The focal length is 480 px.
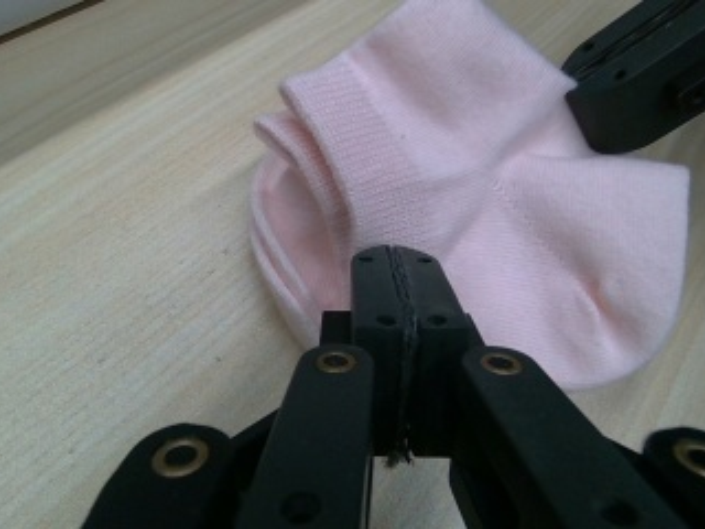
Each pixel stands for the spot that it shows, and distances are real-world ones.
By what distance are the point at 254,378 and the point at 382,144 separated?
60 mm

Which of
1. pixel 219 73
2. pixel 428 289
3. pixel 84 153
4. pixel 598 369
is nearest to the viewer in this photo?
pixel 428 289

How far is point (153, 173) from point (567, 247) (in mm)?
109

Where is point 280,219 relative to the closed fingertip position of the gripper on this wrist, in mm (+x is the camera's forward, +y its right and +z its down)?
(1, -26, -18)

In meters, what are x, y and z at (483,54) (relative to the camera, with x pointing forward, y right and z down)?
(0.102, 0.028, -0.045)

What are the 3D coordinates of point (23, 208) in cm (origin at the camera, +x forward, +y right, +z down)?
(12.2, -8.5, -1.5)

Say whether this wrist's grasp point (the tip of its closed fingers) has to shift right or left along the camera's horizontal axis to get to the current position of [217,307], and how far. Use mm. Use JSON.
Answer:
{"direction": "left", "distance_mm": 43}

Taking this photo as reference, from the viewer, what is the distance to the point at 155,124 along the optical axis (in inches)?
5.59

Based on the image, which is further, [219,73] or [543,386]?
[219,73]

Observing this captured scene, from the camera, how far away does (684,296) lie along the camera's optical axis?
142 mm

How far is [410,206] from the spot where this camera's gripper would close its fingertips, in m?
0.025

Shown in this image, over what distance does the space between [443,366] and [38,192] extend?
0.118m

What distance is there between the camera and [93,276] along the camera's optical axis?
0.383 ft

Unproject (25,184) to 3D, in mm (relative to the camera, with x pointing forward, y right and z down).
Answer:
(126, -87, -21)

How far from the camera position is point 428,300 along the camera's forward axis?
70 mm

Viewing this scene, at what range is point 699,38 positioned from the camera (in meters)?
0.101

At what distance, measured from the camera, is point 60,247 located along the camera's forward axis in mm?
119

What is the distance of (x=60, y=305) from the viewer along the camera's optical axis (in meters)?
0.112

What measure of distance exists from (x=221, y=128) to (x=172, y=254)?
4.5 centimetres

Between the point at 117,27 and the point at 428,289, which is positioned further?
the point at 117,27

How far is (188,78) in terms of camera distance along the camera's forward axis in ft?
0.500

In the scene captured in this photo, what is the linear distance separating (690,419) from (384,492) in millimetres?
83

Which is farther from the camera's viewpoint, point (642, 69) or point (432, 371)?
point (642, 69)

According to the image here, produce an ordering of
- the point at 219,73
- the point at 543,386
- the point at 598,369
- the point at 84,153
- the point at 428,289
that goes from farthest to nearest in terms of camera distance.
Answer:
the point at 219,73
the point at 84,153
the point at 598,369
the point at 428,289
the point at 543,386

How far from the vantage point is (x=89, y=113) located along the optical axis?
0.140 metres

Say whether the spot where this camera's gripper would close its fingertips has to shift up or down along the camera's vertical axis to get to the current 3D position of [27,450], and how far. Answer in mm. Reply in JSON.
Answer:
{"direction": "down", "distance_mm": 31}
